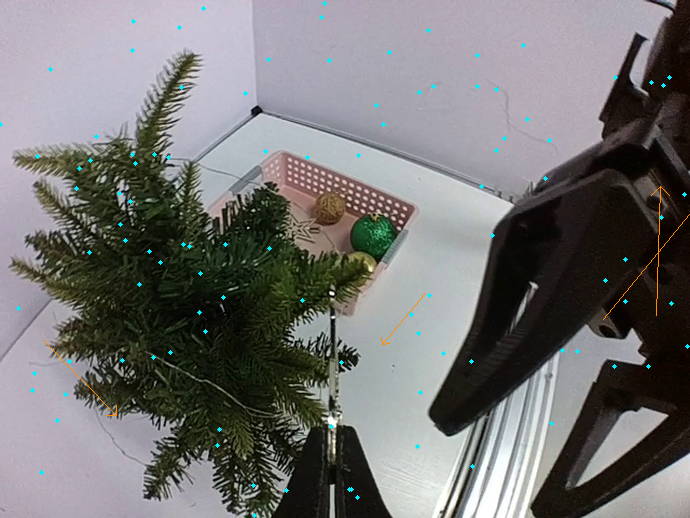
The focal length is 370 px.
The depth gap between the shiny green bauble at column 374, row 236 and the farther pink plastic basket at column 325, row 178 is 95 millimeters.
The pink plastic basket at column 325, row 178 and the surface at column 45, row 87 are 513 millimeters apart.
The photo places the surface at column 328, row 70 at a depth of 797 millimeters.
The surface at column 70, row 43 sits 402 millimeters from the camera.
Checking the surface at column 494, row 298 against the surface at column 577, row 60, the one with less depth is the surface at column 494, row 298.
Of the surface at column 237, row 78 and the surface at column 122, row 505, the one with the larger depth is the surface at column 237, row 78.
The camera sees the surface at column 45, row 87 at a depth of 400 millimeters.
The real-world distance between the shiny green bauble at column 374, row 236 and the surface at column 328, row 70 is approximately 470 millimeters.
